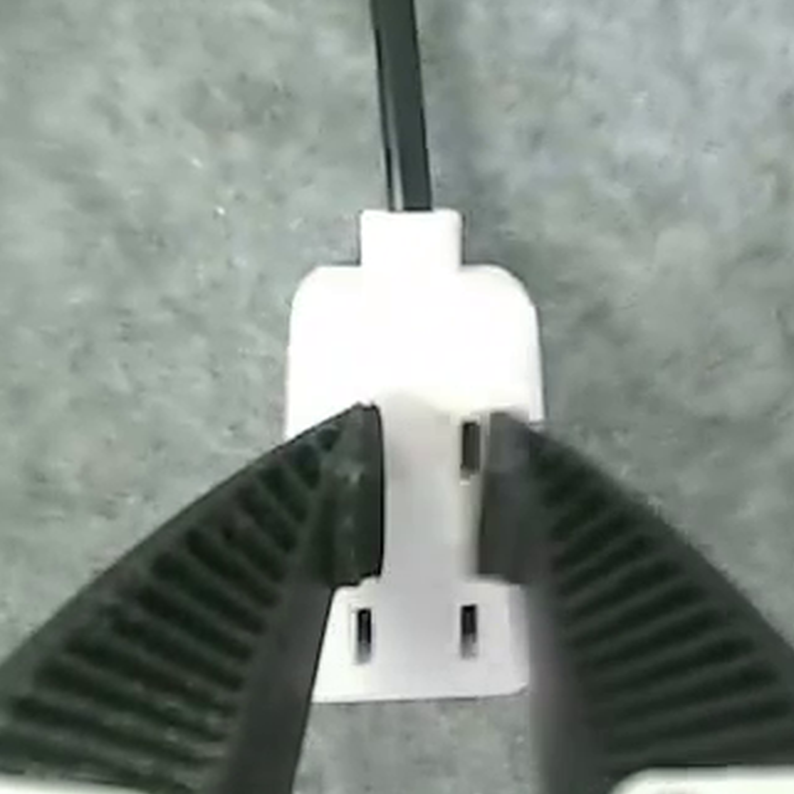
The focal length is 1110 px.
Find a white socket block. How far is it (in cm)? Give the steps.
Pixel: (414, 335)
Edge pixels: (413, 213), (413, 698)
Apparent size = 698 - 213 = 485 px
True size ≈ 5.8 cm
Distance from the camera = focal length * true size / apparent size = 1110 * 5.8 / 485 = 13.3 cm
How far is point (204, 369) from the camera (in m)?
0.145
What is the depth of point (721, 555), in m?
0.153
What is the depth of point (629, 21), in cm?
14.5
